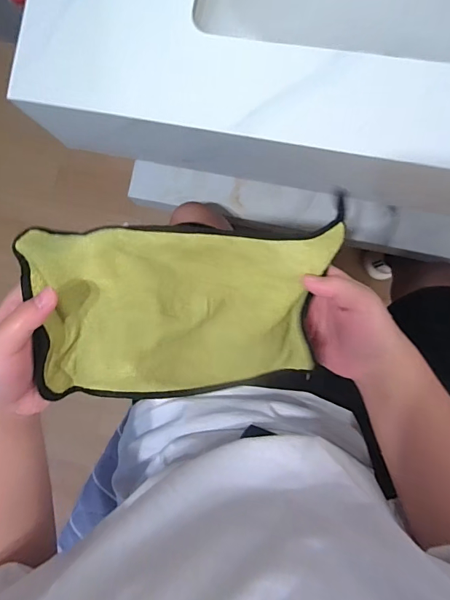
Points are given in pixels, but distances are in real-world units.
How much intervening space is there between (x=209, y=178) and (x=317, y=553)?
2.124 ft

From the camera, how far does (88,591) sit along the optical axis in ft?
0.876

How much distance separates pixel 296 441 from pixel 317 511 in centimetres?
9.2

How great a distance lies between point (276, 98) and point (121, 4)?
0.614 ft

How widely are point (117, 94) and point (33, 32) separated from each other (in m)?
0.116

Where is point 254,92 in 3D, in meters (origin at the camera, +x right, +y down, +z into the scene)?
(0.027, -0.202, 0.402)

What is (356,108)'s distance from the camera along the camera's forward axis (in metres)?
0.397

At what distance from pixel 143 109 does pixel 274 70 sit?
133mm

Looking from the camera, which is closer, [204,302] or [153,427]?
[204,302]

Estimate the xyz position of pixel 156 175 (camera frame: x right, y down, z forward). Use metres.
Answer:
(-0.135, -0.243, 0.792)

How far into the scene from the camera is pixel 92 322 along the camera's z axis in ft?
1.121

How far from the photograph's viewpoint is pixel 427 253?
81.2 cm

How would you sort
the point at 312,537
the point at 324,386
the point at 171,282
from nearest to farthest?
the point at 312,537
the point at 171,282
the point at 324,386

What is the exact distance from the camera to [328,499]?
36.1 centimetres

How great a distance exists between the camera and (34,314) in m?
0.287

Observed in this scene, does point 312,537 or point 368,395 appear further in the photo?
point 368,395

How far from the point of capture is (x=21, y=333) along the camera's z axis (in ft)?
0.946

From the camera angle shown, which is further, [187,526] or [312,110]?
[312,110]

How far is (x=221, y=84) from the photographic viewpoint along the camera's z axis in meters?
0.403

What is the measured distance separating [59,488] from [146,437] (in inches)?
33.35

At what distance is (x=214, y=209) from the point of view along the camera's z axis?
76.6cm

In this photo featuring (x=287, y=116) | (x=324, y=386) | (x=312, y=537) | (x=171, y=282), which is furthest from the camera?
(x=324, y=386)

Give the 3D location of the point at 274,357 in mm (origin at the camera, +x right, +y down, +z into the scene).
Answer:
(48, 57, 414)
